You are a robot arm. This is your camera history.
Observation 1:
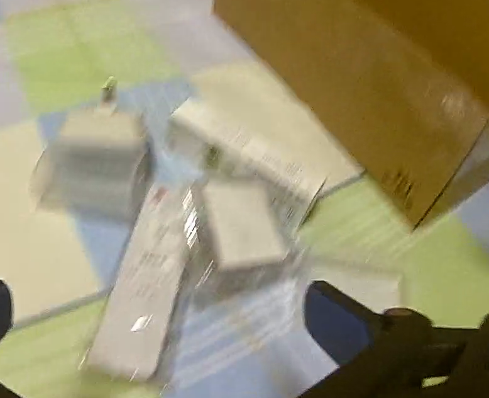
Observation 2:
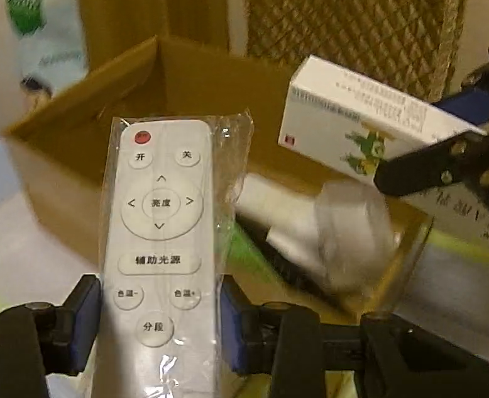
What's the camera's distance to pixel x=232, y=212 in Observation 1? 292 mm.
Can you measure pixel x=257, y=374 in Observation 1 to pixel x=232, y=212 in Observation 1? 103 mm.
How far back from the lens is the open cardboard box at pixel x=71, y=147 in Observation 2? 440 mm.
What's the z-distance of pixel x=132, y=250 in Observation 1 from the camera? 299 mm.
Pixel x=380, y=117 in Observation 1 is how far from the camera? 361 mm.
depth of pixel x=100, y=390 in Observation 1 249 mm.
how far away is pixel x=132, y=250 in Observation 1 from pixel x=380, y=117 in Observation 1 215 mm.
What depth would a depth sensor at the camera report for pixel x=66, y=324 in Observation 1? 269 mm.
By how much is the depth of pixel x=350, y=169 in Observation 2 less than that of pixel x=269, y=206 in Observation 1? 105 mm.
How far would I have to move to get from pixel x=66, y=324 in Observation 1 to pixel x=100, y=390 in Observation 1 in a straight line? 48 mm.
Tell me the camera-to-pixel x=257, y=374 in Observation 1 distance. 277 mm.
